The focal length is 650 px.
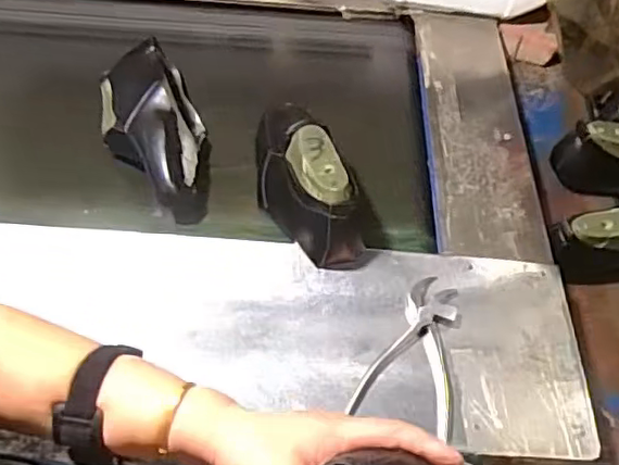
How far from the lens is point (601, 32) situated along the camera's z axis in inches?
37.00

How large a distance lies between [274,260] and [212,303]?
0.083 meters

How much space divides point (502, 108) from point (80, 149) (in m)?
0.579

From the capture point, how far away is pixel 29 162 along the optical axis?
0.870 m

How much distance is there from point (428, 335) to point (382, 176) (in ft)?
0.776

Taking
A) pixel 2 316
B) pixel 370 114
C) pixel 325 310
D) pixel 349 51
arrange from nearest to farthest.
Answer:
pixel 2 316, pixel 325 310, pixel 370 114, pixel 349 51

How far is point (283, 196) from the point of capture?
741 mm

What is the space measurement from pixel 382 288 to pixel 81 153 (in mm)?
442

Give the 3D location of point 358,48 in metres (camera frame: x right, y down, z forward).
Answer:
(0.076, -0.283, 1.000)

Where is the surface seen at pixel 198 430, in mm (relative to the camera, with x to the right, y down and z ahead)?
(-71, 126, 415)

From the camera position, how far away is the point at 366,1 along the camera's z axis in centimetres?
104.0

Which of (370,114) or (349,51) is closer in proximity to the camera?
(370,114)

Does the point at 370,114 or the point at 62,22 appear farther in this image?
the point at 62,22

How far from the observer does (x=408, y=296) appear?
0.705 m

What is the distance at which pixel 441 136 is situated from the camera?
85.7cm

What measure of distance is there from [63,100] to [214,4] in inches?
11.13

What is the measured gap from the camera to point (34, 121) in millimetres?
916

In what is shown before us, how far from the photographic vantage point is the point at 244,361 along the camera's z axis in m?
0.653

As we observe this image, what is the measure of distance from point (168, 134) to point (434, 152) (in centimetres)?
33.7

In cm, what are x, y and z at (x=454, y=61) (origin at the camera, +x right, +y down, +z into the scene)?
(23.7, -28.0, 106.6)

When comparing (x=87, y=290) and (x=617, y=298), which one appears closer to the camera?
(x=87, y=290)

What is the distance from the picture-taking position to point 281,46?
3.300 ft

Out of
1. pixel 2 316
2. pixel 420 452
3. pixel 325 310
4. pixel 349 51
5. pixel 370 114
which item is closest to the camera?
pixel 420 452
